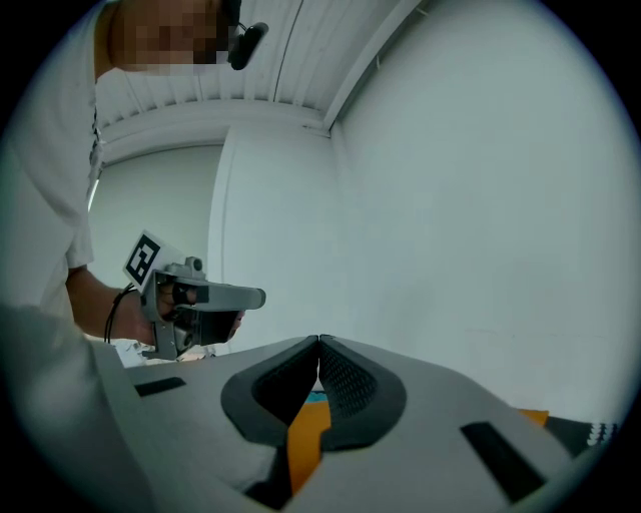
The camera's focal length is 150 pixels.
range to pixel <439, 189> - 561 millimetres
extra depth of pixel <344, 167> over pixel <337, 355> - 1168 millimetres
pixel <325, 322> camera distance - 1094 millimetres
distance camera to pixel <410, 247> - 736 millimetres
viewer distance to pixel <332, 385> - 87 millimetres
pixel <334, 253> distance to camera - 1198 millimetres
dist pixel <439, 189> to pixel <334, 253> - 826 millimetres
